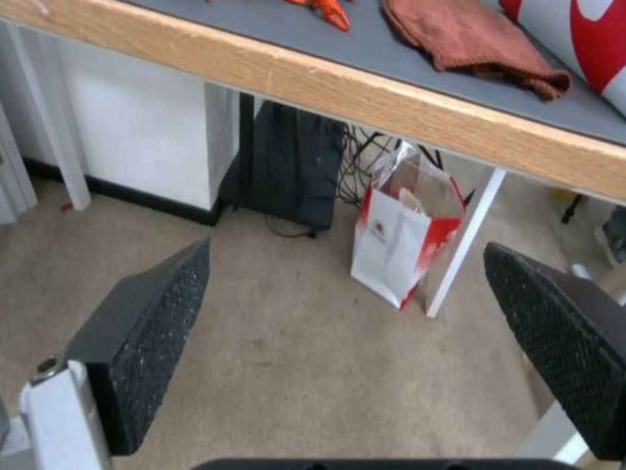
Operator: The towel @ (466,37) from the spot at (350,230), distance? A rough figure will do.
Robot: 1070 mm
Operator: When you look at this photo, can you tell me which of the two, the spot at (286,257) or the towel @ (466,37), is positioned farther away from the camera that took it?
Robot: the spot at (286,257)
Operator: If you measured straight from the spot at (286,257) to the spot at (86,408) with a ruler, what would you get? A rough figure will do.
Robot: 1149 mm
